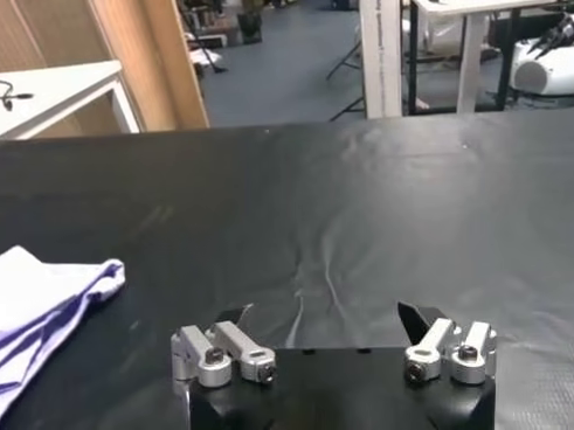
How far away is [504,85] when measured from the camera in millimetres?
2071

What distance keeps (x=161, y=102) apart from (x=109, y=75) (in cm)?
120.6

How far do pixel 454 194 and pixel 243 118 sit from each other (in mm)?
2630

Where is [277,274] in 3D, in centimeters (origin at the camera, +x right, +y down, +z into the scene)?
(-0.8, 5.4, 35.0)

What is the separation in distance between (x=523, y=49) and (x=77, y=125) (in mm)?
2764

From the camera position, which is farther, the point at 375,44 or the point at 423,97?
the point at 423,97

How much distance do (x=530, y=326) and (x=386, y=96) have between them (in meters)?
1.091

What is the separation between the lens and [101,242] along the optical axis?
439mm

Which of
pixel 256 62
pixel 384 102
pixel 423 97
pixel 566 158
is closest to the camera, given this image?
pixel 566 158

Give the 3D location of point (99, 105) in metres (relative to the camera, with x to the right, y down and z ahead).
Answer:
(-0.997, -0.583, 2.117)

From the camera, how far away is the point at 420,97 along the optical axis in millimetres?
2696

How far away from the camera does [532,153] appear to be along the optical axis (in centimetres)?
43.3

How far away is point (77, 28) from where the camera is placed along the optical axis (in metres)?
1.909

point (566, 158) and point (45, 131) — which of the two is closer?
point (566, 158)

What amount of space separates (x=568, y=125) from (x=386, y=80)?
2.625ft

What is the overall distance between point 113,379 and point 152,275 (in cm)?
10.9

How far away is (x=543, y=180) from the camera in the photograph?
0.392 meters

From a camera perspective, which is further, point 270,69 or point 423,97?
point 270,69

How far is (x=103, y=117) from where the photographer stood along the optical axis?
2156 mm

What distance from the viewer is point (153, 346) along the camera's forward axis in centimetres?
30.7

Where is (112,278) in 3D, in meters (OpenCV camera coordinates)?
(-0.164, 0.060, 0.370)

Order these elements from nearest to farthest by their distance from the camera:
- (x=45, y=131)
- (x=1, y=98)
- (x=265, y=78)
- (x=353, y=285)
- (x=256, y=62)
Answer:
(x=353, y=285)
(x=1, y=98)
(x=45, y=131)
(x=265, y=78)
(x=256, y=62)

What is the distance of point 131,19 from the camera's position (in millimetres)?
2102
